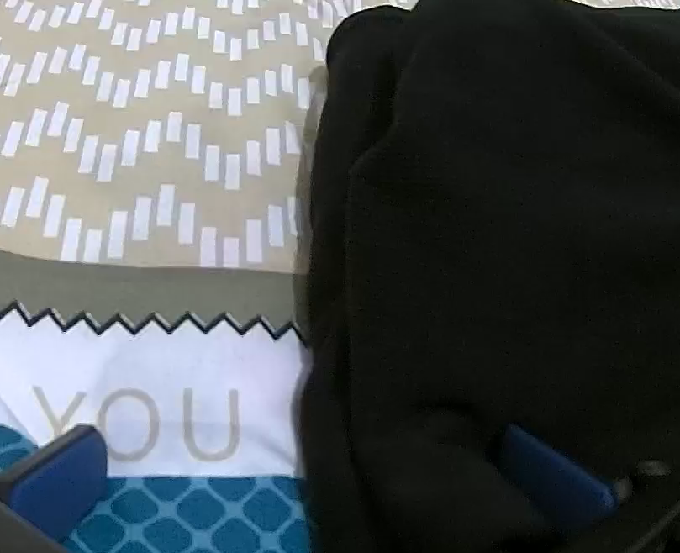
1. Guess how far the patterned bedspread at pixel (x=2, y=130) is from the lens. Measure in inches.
Roughly 7.3 inches
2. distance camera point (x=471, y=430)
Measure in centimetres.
Roughly 14.1 centimetres
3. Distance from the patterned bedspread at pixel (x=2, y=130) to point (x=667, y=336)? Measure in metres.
Roughly 0.211 metres
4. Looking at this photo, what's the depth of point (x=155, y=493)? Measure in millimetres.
Roughly 139 millimetres
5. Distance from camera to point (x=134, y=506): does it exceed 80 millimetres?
Yes
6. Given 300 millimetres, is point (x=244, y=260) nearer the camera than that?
Yes
